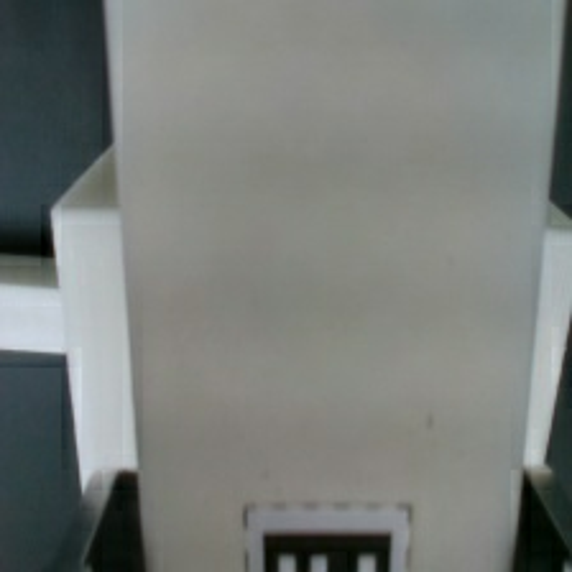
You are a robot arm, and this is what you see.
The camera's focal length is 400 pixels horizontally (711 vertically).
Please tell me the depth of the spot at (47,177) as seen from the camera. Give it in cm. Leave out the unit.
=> 22.5
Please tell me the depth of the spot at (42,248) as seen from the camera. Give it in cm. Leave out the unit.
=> 22.9
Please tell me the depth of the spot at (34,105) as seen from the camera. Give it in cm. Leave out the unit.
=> 21.8
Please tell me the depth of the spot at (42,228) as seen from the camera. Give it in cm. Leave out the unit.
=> 22.8
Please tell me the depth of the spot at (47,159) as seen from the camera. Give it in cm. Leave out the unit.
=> 22.3
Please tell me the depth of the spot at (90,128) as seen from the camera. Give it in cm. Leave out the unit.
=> 22.2
